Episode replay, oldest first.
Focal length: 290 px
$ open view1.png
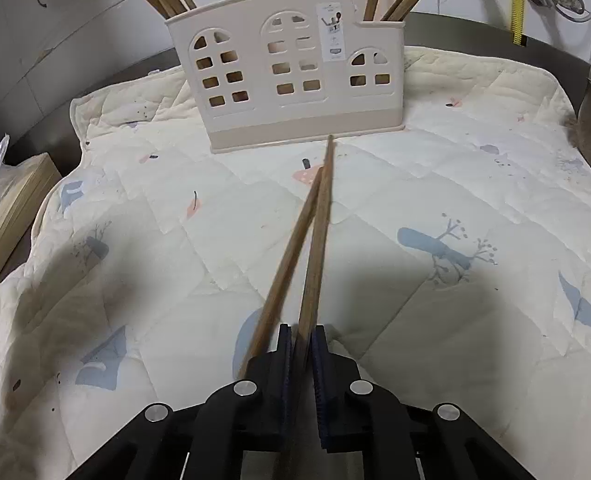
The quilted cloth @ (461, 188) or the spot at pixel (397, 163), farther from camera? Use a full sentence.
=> Of the quilted cloth @ (461, 188) and the spot at pixel (397, 163), the one sitting further away is the spot at pixel (397, 163).
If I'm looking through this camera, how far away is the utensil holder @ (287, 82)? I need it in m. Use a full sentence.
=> Looking through the camera, the utensil holder @ (287, 82) is about 0.211 m away.
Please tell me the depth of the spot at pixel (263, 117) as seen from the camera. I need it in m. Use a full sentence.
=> Looking through the camera, the spot at pixel (263, 117) is about 0.236 m away.
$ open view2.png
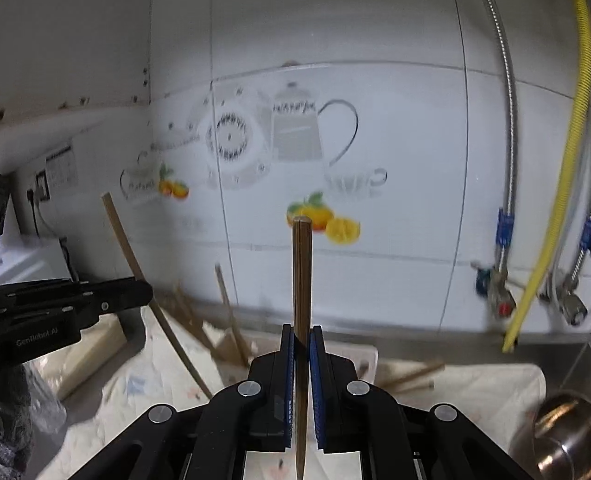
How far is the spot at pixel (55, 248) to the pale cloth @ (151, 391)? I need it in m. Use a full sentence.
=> From the spot at pixel (55, 248) to the pale cloth @ (151, 391) it is 0.391 m.
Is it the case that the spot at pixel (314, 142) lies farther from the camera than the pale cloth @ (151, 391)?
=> No.
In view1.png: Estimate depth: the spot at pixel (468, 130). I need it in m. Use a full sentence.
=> The spot at pixel (468, 130) is at a depth of 0.236 m.
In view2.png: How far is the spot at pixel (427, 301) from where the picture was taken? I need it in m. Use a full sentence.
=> The distance between the lens and the spot at pixel (427, 301) is 0.368 m.
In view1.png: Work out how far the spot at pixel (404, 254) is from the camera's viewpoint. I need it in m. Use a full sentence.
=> Seen from the camera, the spot at pixel (404, 254) lies at a depth of 0.149 m.
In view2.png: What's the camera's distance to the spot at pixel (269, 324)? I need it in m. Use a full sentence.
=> The depth of the spot at pixel (269, 324) is 0.432 m.
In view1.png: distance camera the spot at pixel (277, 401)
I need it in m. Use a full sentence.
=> From where the picture was taken, the spot at pixel (277, 401) is about 0.069 m away.
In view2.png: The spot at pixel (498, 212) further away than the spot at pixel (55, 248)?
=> No.
